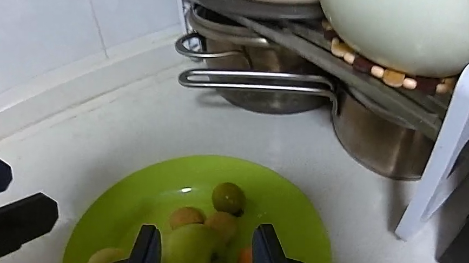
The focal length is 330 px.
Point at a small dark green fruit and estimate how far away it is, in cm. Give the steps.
Position in the image: (229, 198)
Edges: (212, 193), (245, 202)
Span in pixels = √((245 − 212)² + (202 − 193)²) = 34 px
True span ≈ 2.9 cm
Distance from the camera = focal length × true span / span in pixels = 330 × 2.9 / 34 = 28.1 cm
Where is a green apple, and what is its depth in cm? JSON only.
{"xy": [196, 256], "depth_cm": 21.9}
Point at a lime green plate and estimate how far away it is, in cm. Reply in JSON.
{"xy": [288, 205], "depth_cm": 27.4}
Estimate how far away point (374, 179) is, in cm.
30.3
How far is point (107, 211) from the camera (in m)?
0.29
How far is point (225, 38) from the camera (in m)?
0.34
